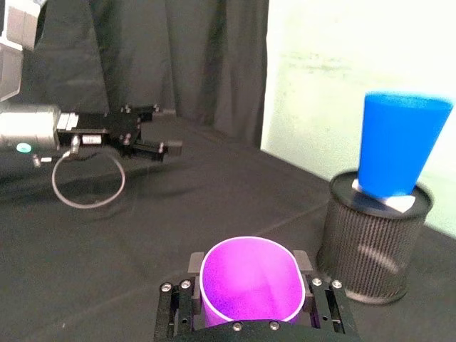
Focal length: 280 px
In the real world, how long is the blue cup near (x=400, y=153)? Use m. Return JSON.
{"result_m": 0.091}
Give the 3D distance separating the blue cup near (x=400, y=153) and the purple cup near (x=247, y=288). Use m. Return JSON.
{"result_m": 0.157}
